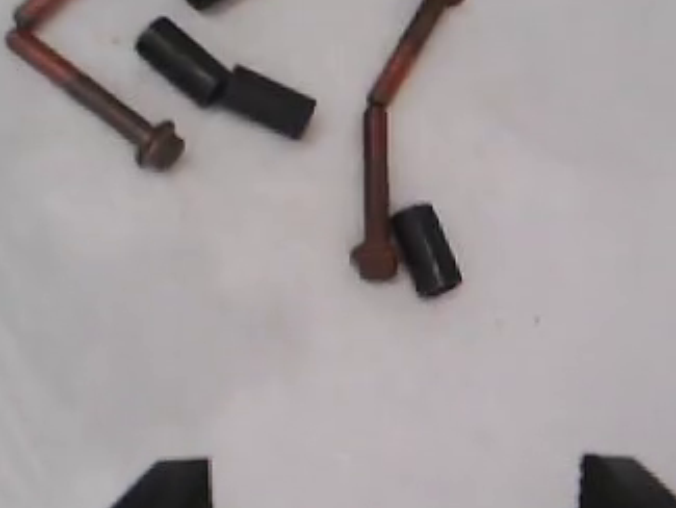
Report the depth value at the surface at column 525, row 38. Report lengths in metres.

I'd say 0.460 meters.

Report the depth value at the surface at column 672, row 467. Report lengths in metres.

I'd say 0.404 meters.

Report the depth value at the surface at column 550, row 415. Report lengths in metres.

I'd say 0.398 meters.

